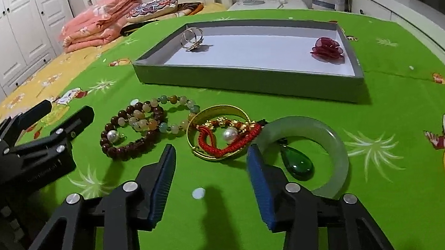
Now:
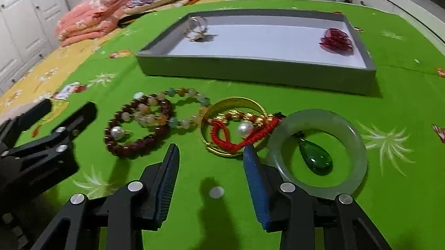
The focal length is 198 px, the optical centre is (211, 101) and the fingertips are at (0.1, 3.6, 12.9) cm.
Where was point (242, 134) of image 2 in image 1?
[226, 139]
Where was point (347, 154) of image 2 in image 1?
[330, 160]
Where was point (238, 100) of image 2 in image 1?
[225, 107]
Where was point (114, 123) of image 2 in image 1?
[110, 127]
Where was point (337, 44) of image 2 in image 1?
[328, 52]
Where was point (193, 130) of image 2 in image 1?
[182, 135]
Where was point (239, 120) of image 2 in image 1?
[225, 127]
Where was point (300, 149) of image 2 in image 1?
[281, 154]
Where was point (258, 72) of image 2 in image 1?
[248, 81]
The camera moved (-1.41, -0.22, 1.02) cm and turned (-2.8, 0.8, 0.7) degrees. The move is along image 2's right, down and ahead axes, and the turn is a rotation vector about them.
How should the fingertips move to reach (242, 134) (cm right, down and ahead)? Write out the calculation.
In image 1: (226, 139)
Lens distortion: small
With the camera's turn undone = (226, 139) rotated by (2.8, -0.8, -0.7) degrees = (224, 129)
Shift in x = 224 - 242 = -18 px
Pixels from centre = 224 - 211 = 13 px
Depth = (focal length * move right - pixels from centre * move ahead) / shift = (198 * (-1.41) - 13 * 1.02) / (-18) = (-279.18 - 13.26) / (-18) = -292.44 / (-18) = 16.2 cm
Right of the camera = (x - centre x) * depth / focal length = (242 - 211) * 16.2 / 198 = 2.5 cm
Down from the camera = (y - centre y) * depth / focal length = (134 - 101) * 16.2 / 198 = 2.7 cm
From the fingertips = (right, down, depth) - fingertips = (2.5, 2.7, 16.2) - (0.1, 3.6, 12.9) = (2.4, -0.9, 3.3) cm
If I closed now, would that point be between the fingertips? no
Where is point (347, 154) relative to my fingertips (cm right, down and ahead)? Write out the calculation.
In image 1: (330, 160)
Lens distortion: too large to triangulate
Estimated depth: about 12.5 cm
Right of the camera: about 10.8 cm
Down from the camera: about 4.1 cm
From the fingertips = (right, down, depth) - fingertips = (10.8, 4.1, 12.5) - (0.1, 3.6, 12.9) = (10.7, 0.5, -0.4) cm
If I closed now, would that point be between the fingertips? no
